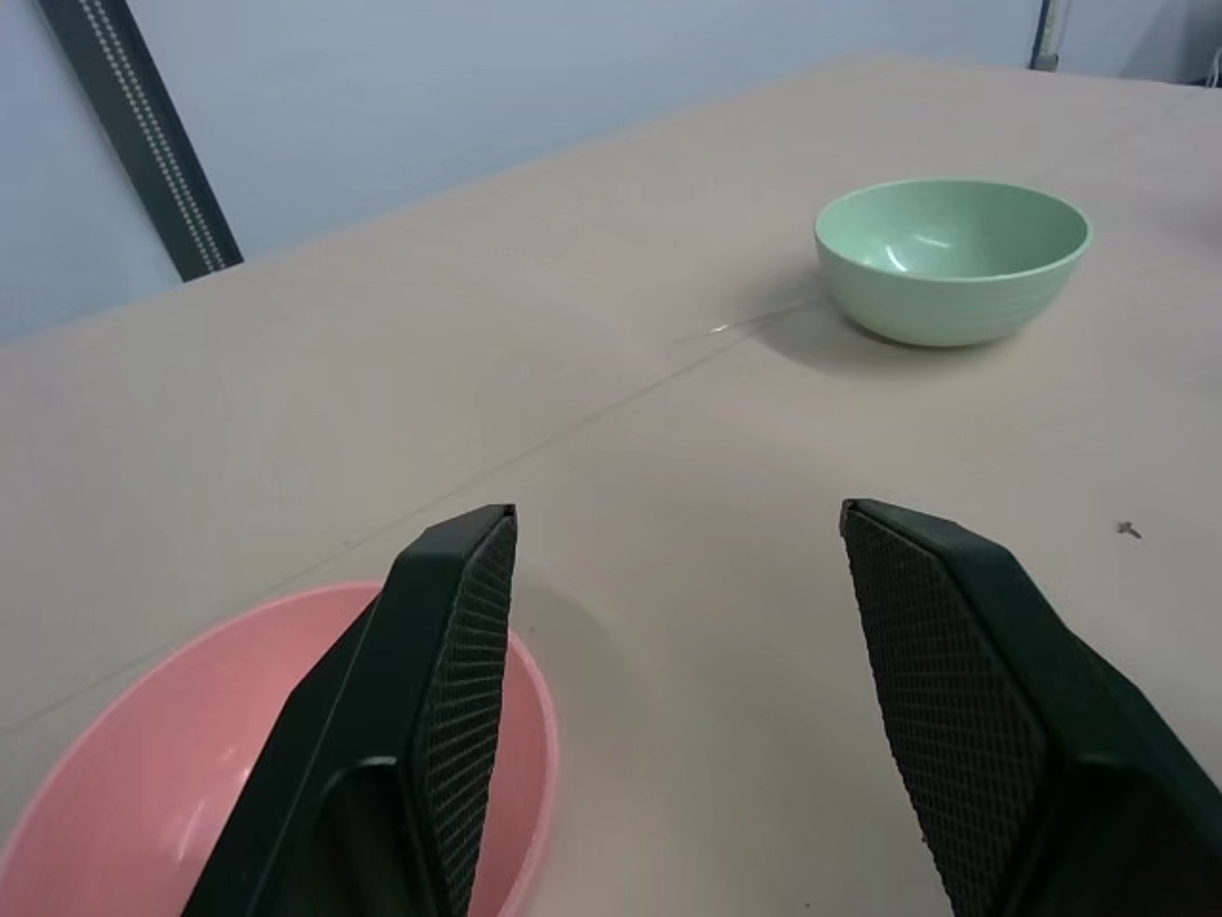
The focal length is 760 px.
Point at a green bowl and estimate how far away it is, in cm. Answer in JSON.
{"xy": [951, 258], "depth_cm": 42.6}
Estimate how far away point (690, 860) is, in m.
0.207
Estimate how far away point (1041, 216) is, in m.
0.381
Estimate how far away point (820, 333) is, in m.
0.417
